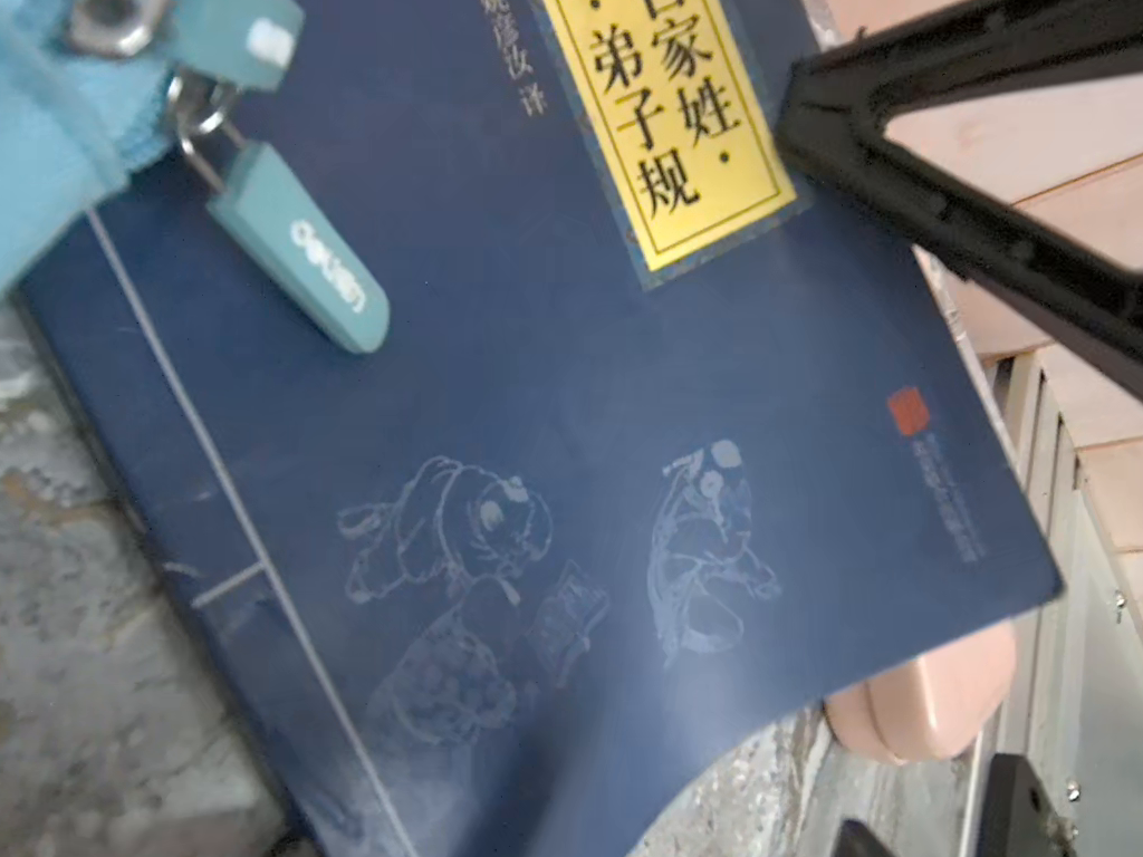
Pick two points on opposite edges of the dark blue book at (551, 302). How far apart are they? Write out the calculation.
Real size ≈ 11.9 cm
Opposite edges: (136, 520), (796, 174)
Apparent size = sqrt((796 - 136)^2 + (520 - 174)^2) = 745 px
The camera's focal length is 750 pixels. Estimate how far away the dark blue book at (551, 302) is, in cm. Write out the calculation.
Distance = focal length * real size / apparent size = 750 * 11.9 / 745 = 12.0 cm
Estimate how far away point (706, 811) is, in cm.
15.7
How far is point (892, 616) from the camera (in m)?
0.139
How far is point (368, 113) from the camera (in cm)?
10.9
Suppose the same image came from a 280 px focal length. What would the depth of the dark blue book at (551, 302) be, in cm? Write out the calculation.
Distance = focal length * real size / apparent size = 280 * 11.9 / 745 = 4.5 cm
